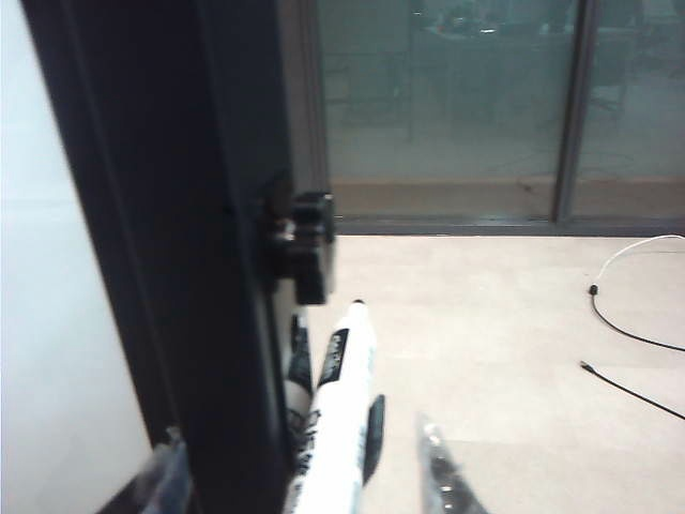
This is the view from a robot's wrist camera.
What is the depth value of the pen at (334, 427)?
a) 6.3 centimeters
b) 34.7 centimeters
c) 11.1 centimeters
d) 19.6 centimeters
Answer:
c) 11.1 centimeters
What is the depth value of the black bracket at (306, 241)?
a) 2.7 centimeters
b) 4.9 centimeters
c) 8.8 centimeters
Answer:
c) 8.8 centimeters
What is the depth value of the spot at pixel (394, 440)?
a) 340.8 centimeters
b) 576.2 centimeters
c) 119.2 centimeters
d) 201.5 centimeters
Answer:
c) 119.2 centimeters
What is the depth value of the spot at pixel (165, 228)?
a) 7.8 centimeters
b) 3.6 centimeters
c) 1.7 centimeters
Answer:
a) 7.8 centimeters
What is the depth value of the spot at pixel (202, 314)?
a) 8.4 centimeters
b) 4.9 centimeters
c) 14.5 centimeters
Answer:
a) 8.4 centimeters
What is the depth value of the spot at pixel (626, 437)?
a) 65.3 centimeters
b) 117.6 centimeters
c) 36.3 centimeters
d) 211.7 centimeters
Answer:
b) 117.6 centimeters
